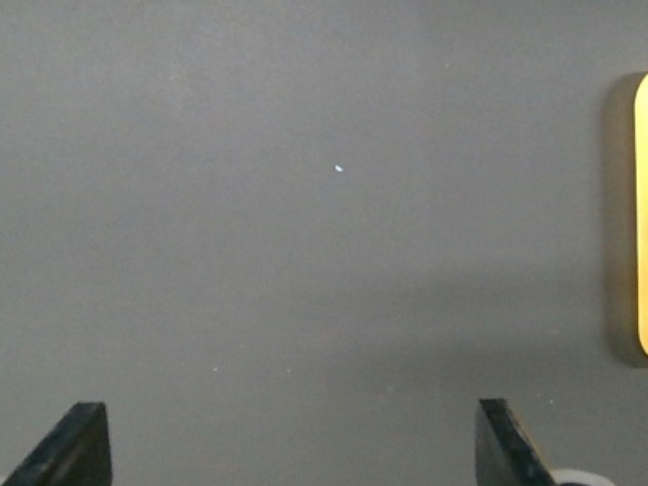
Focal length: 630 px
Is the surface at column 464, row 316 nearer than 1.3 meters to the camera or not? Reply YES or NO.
YES
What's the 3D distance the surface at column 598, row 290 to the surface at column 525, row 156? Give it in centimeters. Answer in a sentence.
The straight-line distance between the surface at column 598, row 290 and the surface at column 525, row 156 is 13.8 centimeters.
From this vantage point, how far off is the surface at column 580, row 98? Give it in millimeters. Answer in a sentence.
The estimated depth of the surface at column 580, row 98 from the camera is 533 millimeters.
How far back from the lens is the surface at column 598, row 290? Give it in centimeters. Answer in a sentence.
The surface at column 598, row 290 has a depth from the camera of 56.0 centimeters.
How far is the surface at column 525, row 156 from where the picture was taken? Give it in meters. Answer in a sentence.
In this image, the depth of the surface at column 525, row 156 is roughly 0.543 meters.
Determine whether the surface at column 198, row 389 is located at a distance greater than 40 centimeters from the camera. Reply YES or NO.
YES
